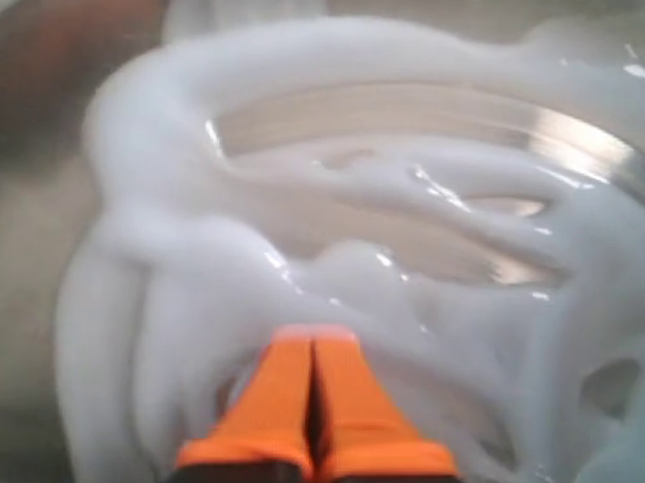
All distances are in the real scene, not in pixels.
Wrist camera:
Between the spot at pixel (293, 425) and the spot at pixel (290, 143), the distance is 62 mm.
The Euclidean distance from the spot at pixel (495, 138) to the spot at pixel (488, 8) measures 27 mm.
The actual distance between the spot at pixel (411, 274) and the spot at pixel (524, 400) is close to 34 mm.
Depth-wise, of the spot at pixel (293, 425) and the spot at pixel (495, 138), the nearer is the spot at pixel (293, 425).
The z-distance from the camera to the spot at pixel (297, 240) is 131 mm.
